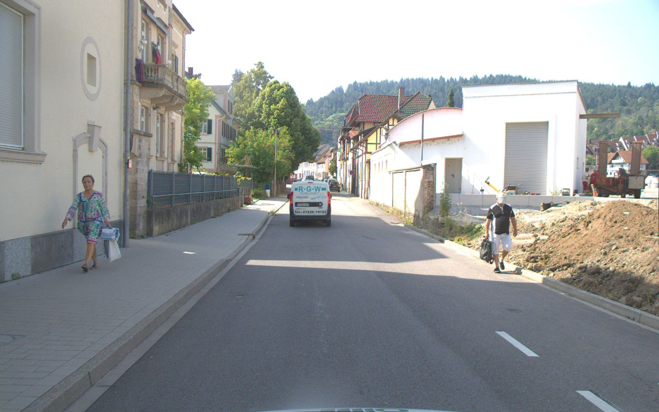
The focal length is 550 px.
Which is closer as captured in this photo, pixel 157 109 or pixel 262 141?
pixel 157 109

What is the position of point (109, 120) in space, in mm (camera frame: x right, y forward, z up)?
(-5018, 12334, 1749)

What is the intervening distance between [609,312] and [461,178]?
86.1ft

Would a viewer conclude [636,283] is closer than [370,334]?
No

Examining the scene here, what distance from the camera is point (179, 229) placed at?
62.1 ft

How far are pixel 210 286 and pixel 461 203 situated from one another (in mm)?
15895

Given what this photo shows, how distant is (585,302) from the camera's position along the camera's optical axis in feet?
29.0

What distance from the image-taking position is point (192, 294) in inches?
332

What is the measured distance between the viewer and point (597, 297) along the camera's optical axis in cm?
896

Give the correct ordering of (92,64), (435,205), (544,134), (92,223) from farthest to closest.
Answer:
(544,134) → (435,205) → (92,64) → (92,223)

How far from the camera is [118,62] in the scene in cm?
1280

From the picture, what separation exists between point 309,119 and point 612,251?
6397 centimetres

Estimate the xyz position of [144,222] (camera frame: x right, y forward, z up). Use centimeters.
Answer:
(-536, 1563, -54)

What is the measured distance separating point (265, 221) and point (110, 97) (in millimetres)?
13101

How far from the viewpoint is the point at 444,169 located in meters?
31.8

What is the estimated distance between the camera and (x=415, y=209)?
2557 centimetres

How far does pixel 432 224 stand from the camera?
21.6m

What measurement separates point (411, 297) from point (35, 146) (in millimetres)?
6561

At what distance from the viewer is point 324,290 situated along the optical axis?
916cm

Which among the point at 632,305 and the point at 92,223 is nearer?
the point at 632,305

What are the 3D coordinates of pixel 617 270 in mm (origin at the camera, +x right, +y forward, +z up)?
(5063, 9936, -1157)

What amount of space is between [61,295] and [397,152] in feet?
92.0

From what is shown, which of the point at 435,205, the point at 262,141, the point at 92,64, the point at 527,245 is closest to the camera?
the point at 92,64
